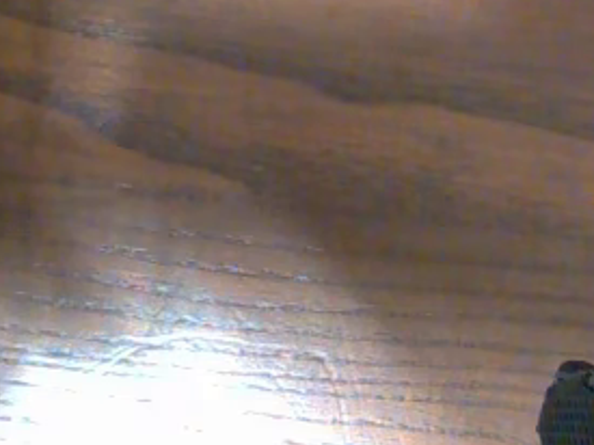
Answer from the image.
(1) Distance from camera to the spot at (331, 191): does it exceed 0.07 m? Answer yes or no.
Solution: yes
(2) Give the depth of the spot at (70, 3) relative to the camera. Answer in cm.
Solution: 15.1 cm
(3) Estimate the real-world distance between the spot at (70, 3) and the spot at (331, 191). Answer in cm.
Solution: 7.3 cm
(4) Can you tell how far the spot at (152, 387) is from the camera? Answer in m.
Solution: 0.160 m
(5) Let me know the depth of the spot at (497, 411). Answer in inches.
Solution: 6.5 in
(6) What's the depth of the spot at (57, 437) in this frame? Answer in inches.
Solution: 6.3 in
